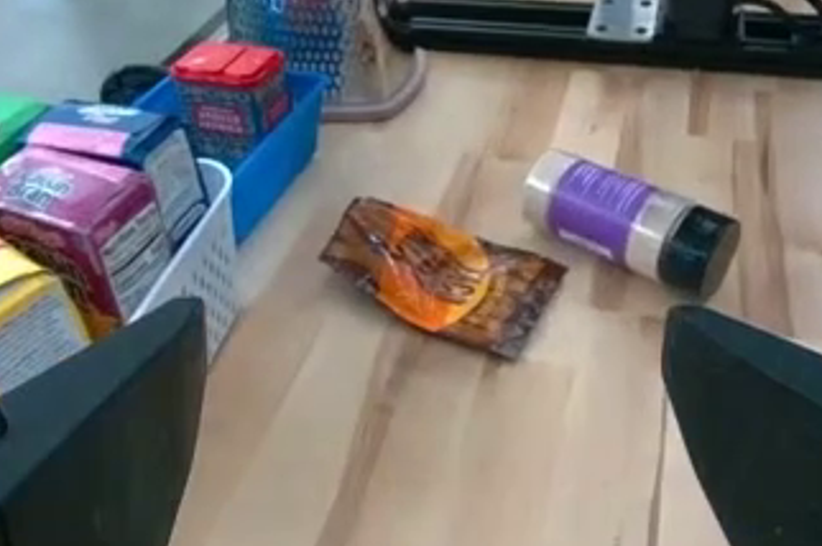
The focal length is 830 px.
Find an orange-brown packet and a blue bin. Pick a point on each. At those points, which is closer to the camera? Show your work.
Orange-brown packet: pixel (465, 287), depth: about 45.0 cm
Blue bin: pixel (266, 172), depth: about 51.5 cm
Comparison: 45.0 < 51.5
Answer: orange-brown packet
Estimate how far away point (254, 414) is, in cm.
40.1
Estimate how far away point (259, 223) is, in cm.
52.2
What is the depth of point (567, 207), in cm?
44.9
